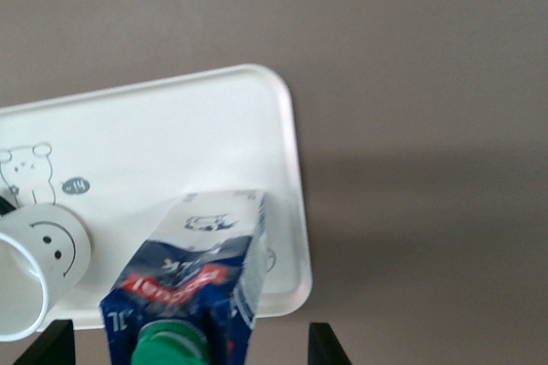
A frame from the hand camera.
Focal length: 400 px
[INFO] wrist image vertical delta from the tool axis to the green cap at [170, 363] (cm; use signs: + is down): 1.1
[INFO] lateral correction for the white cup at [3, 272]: left
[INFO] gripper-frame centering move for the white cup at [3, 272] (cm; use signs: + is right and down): (-18.3, 3.9)
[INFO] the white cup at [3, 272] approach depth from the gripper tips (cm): 18.9
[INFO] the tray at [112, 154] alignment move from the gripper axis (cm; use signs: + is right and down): (-8.5, -6.6)
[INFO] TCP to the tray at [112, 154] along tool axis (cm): 20.2
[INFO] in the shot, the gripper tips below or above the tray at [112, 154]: below
